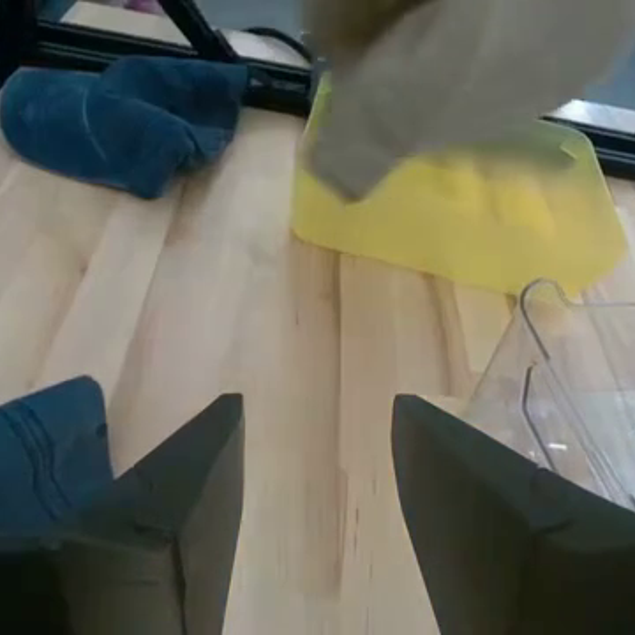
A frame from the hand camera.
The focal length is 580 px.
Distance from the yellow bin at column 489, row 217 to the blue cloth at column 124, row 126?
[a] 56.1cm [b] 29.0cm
b
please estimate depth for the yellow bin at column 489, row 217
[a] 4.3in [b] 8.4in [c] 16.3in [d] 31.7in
c
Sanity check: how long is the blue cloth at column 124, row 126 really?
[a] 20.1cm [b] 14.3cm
a
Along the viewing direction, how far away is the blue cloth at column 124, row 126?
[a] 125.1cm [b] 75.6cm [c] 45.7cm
c
